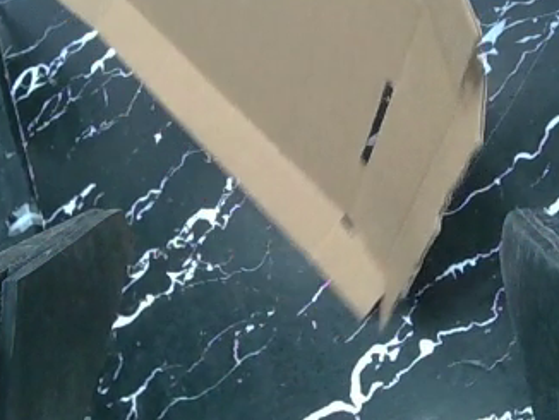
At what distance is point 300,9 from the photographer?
275mm

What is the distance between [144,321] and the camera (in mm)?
384

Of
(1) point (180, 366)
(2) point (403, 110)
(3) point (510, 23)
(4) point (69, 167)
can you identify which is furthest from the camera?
(4) point (69, 167)

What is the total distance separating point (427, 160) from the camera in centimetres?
24.0

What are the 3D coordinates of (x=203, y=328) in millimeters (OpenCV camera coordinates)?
(-39, 61, 363)

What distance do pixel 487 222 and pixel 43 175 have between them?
0.306m

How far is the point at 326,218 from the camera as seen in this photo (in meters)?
0.334

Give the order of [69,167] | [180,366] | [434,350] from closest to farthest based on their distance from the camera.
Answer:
[434,350] → [180,366] → [69,167]

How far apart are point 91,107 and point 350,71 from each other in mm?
258

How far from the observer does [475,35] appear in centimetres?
17.4

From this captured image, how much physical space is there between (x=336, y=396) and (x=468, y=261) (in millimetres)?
86

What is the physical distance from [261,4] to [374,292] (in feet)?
0.460

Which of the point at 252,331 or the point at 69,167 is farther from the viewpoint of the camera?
the point at 69,167

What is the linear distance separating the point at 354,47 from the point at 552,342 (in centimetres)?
17.0

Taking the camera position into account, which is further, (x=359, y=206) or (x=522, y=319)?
(x=359, y=206)

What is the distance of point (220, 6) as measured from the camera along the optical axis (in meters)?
0.321

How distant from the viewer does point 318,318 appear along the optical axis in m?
0.331

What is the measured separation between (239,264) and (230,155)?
5.9cm

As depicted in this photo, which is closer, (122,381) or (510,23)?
(510,23)

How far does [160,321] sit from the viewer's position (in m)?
0.378

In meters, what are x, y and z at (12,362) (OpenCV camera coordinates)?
(-0.039, 0.022, 0.105)

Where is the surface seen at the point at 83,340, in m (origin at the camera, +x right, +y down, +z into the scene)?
(-0.036, 0.024, 0.133)

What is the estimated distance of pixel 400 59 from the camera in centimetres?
24.2
